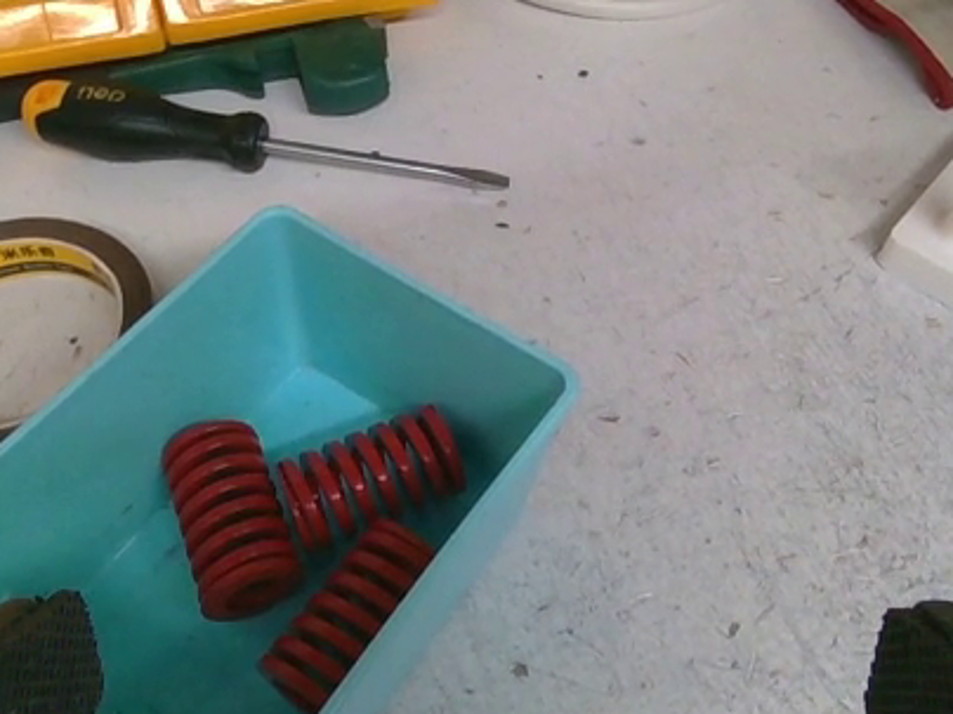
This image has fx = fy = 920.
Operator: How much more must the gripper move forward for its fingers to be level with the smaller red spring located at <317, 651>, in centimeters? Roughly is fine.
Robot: 10 centimeters more.
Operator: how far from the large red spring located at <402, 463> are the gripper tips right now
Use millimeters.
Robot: 177 millimeters away.
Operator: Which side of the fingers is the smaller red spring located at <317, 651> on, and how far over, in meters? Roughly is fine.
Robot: It's 0.05 meters left.
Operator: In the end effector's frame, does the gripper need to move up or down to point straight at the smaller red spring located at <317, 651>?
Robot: You'd move down.
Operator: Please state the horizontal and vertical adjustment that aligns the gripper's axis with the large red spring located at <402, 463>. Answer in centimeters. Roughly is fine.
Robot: The gripper should go 3 centimeters left and 8 centimeters down.
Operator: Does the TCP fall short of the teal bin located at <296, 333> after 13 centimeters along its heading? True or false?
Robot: true
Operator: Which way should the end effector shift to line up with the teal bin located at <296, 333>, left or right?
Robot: Left, judging by the image.
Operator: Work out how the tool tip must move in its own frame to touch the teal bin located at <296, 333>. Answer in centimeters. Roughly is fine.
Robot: The hand-frame displacement from the fingertips to the teal bin located at <296, 333> is 7 centimeters left, 6 centimeters down and 20 centimeters forward.
